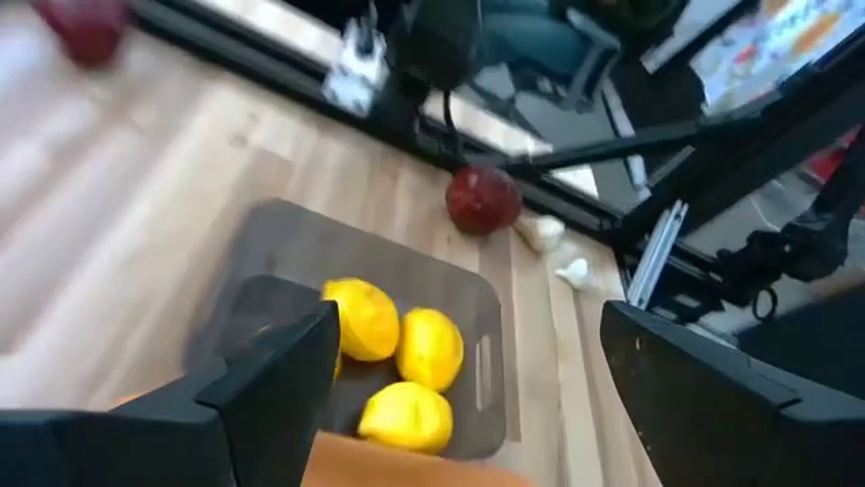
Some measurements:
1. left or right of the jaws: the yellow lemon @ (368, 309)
left
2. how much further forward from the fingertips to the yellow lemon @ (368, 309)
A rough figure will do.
19 centimetres
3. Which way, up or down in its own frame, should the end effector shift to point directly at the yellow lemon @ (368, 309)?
down
